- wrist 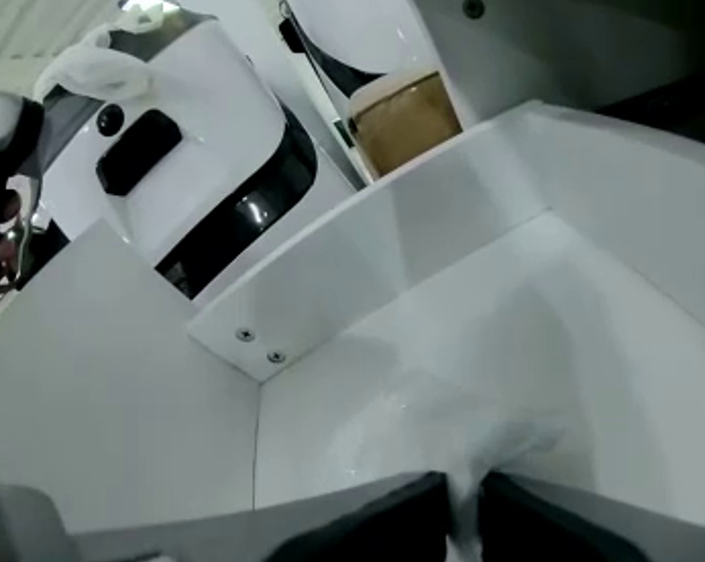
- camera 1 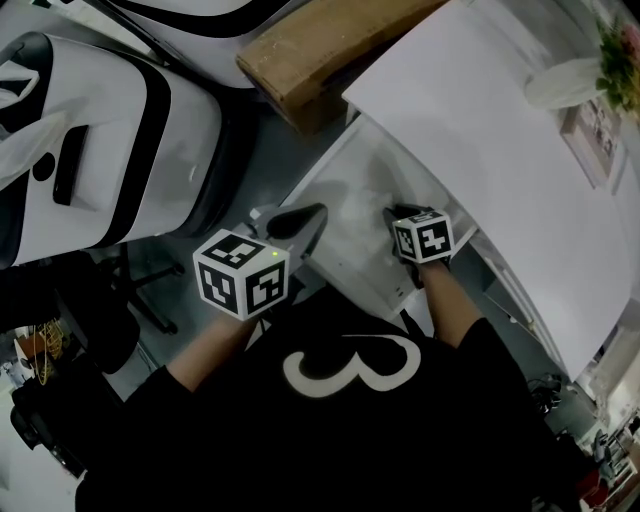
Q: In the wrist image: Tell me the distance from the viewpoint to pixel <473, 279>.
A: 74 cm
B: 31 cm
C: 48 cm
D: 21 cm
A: D
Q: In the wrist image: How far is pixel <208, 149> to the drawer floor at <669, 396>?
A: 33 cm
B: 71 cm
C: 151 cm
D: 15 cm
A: B
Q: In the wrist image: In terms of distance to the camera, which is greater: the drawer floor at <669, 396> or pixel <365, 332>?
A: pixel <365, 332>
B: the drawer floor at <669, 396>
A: A
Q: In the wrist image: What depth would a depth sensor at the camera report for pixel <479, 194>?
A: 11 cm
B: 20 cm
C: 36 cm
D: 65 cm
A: B
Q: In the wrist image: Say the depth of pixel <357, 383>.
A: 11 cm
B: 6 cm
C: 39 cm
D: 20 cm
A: D
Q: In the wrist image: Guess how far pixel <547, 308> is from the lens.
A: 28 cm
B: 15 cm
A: B
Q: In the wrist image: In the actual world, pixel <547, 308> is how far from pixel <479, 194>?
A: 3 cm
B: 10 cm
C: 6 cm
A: B
